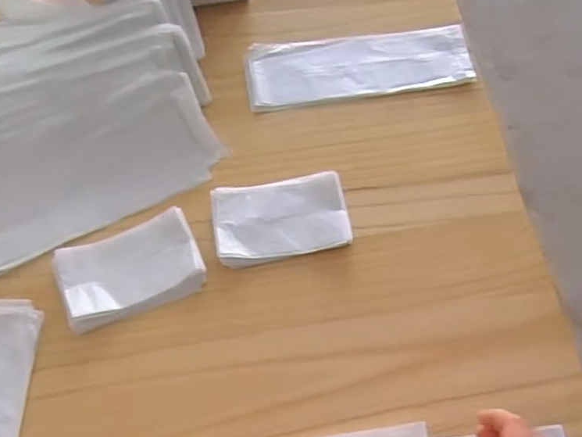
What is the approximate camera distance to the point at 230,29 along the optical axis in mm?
696

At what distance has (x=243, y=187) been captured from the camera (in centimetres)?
58.3

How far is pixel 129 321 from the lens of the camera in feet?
1.750

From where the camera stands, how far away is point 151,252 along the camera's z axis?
0.554 metres

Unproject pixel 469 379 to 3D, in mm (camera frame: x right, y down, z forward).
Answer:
(153, 138, 487)

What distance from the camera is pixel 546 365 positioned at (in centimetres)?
49.2

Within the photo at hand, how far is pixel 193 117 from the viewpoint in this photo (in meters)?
0.600

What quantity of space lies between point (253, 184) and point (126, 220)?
13.0 centimetres

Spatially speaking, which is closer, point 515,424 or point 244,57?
point 515,424

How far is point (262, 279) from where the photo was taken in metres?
0.552

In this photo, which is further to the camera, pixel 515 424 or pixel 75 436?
pixel 75 436

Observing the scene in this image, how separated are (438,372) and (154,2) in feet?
1.485

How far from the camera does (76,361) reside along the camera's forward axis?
521mm

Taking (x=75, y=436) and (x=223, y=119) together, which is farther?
(x=223, y=119)

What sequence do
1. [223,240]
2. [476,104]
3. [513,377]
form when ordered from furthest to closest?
1. [476,104]
2. [223,240]
3. [513,377]

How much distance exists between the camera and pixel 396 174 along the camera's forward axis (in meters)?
0.583

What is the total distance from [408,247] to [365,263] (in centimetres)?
4.4

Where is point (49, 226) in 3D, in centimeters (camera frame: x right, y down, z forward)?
(-23.6, 0.8, 57.6)

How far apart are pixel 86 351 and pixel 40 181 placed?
17.5cm

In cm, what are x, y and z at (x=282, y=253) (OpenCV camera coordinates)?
(-0.8, 3.4, 55.6)

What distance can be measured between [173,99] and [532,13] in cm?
99.4

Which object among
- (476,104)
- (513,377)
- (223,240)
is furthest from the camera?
(476,104)

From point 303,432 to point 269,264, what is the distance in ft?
0.519
